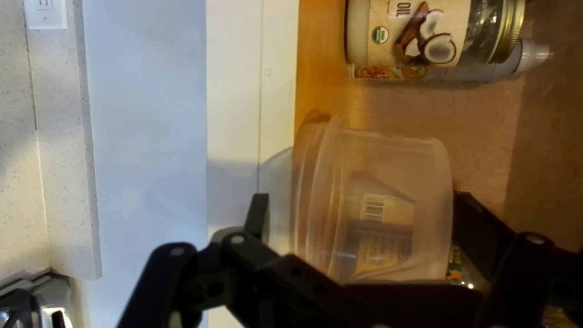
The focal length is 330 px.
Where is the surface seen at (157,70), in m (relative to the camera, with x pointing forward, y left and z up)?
(0.530, 0.217, 0.150)

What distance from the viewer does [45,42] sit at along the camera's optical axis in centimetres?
55.7

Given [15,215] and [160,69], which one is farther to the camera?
[15,215]

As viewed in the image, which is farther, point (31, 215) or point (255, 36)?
point (31, 215)

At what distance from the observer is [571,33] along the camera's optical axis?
357 millimetres

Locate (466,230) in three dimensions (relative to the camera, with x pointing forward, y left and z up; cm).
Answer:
(14.4, -7.5, -2.8)

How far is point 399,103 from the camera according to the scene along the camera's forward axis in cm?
41.6

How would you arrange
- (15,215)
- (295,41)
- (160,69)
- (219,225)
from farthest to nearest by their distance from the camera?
(15,215) > (160,69) > (219,225) > (295,41)

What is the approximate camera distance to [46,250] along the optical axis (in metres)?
0.63

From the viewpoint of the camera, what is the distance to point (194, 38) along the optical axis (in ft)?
1.66

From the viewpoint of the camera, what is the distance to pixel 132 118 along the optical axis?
55.6cm

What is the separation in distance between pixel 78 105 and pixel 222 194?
0.52m

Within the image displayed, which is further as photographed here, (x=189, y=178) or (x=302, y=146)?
(x=189, y=178)

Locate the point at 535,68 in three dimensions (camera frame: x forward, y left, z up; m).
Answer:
(0.371, -0.268, 0.107)

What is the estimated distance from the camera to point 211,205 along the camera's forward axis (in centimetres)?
19.1

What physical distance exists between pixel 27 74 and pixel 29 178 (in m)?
0.18

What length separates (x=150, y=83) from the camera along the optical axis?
21.14 inches

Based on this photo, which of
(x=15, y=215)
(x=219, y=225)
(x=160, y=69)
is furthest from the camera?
(x=15, y=215)

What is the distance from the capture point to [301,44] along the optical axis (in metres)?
0.17

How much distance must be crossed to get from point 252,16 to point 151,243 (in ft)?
1.77

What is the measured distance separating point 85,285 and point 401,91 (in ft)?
2.19

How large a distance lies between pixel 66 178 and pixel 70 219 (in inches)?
3.09

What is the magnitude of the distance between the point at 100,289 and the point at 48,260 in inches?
4.40
